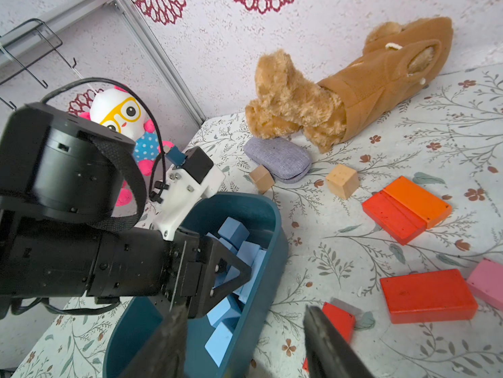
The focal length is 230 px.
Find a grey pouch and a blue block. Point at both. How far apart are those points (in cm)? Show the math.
Grey pouch: at (279, 154), depth ≈ 37.7 cm
Blue block: at (218, 343), depth ≈ 24.2 cm
Difference in the image plane ≈ 22.4 cm
Depth difference = 37.7 - 24.2 = 13.5 cm
Total distance = √(difference in the image plane² + depth difference²) = √(22.4² + 13.5²) = 26.2 cm
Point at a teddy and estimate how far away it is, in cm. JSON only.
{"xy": [333, 107], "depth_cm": 31.6}
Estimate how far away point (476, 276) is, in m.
0.19
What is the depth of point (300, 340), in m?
0.24
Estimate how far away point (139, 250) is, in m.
0.18
